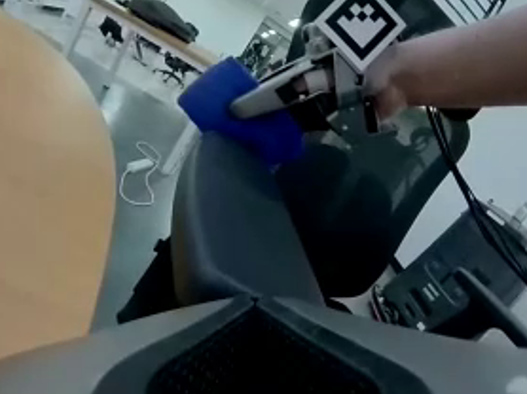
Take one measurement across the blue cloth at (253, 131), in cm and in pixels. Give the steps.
Real size ≈ 13.5 cm
Edges: (200, 75), (282, 162)
Size in the image = √((282 − 200)² + (162 − 75)²) = 120 px
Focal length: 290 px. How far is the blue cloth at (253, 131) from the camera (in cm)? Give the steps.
Distance = focal length × real size / size in the image = 290 × 13.5 / 120 = 32.6 cm
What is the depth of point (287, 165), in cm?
52.8
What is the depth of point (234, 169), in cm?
23.2
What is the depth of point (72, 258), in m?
0.15
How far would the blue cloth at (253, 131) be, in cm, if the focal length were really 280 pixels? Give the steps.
Distance = focal length × real size / size in the image = 280 × 13.5 / 120 = 31.5 cm
